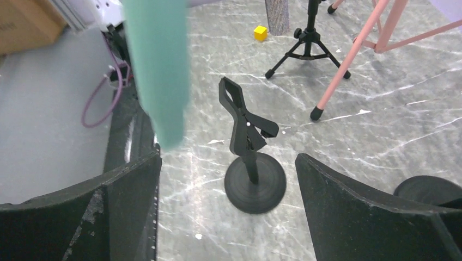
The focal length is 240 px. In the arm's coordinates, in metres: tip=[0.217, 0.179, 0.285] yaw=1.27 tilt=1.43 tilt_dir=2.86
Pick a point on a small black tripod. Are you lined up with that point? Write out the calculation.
Small black tripod: at (308, 36)
Spot straight below the gripper: (259, 230)
Offset right in the image ≈ 0.126 m
Offset up in the image ≈ 0.353 m
Image right, in the arm's axes = (cos(yaw), sin(yaw)) = (cos(1.27), sin(1.27)) = (0.296, 0.955)
Image up, in the arm's axes = (-sin(yaw), cos(yaw)) = (-0.955, 0.296)
Move = offset right × image right + offset up × image up = 0.126 × (0.296, 0.955) + 0.353 × (-0.955, 0.296) = (-0.300, 0.225) m
Target = tip + move = (0.217, 0.179) + (-0.300, 0.225) = (-0.083, 0.404) m
Length of the move = √((-0.300)² + 0.225²) = 0.375 m
Lined up (within 0.02 m)? 0.375 ≥ 0.02, so no
